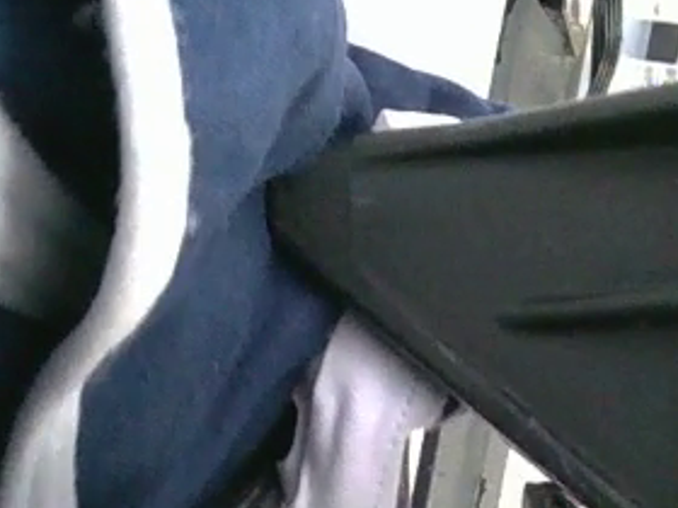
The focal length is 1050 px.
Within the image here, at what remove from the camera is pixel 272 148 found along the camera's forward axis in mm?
118

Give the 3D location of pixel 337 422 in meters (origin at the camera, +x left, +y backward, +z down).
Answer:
(0.000, -0.126, 0.020)

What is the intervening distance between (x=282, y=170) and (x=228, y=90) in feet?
0.09

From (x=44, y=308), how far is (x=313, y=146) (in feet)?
0.13

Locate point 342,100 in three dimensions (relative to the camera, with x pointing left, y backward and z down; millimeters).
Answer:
(-1, -126, -18)

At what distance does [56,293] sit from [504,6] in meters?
0.20

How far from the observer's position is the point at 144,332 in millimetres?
99

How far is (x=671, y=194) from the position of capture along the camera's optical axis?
4.50 inches

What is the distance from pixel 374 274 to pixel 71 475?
0.133ft

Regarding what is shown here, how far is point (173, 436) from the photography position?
4.29 inches

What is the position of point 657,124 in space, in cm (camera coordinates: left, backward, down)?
(-3.5, -11.5, -1.4)

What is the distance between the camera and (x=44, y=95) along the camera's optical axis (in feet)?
0.30

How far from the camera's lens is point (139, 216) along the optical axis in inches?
3.53

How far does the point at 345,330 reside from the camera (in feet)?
0.42

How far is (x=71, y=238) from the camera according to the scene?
3.82 inches

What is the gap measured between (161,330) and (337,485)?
0.04 m

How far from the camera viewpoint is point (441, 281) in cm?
11.9
